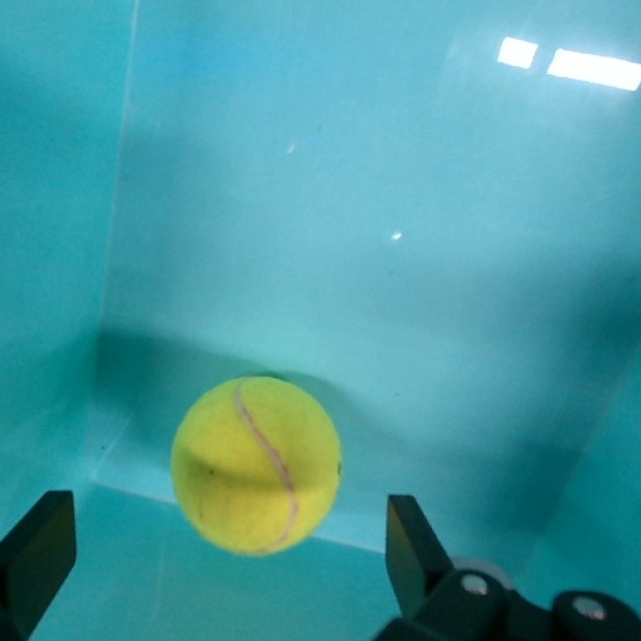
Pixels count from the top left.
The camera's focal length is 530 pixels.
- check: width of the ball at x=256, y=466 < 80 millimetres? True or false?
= true
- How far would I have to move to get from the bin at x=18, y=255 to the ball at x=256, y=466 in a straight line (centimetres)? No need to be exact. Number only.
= 10
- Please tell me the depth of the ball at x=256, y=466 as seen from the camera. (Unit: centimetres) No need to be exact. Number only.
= 18
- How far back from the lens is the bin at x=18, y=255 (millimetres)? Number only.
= 156
